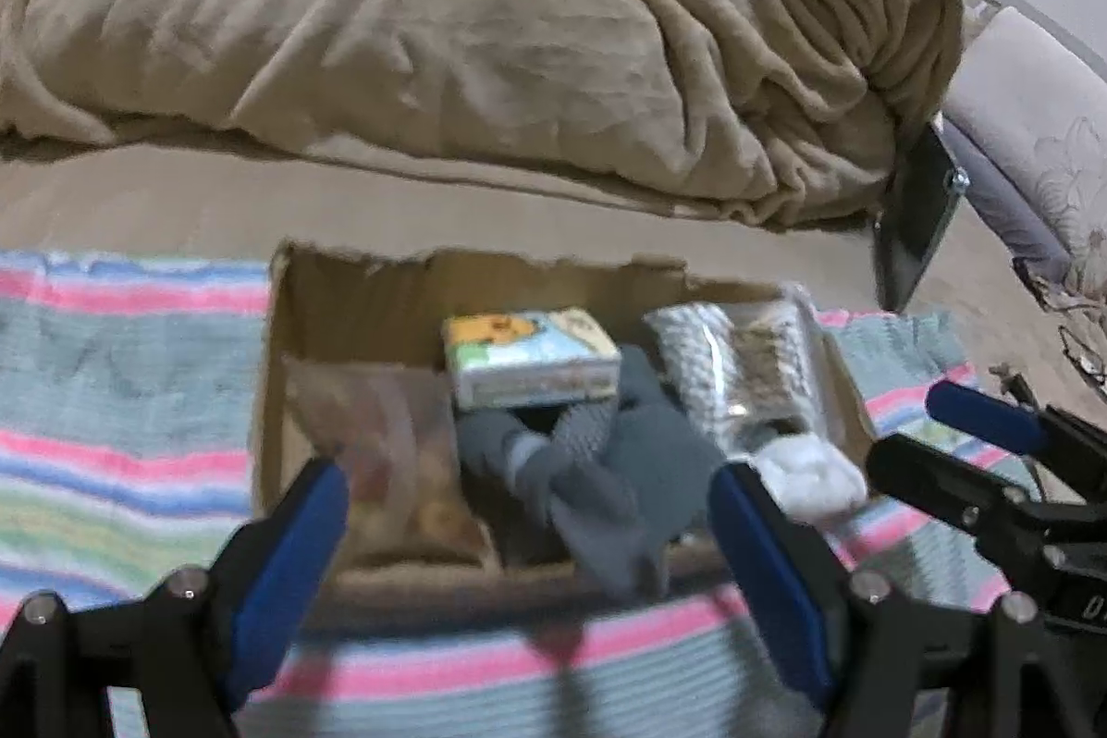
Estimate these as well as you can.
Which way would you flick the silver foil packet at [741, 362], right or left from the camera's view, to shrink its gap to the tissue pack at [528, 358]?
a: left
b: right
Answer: a
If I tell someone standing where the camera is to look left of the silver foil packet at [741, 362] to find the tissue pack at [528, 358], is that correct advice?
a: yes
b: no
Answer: a
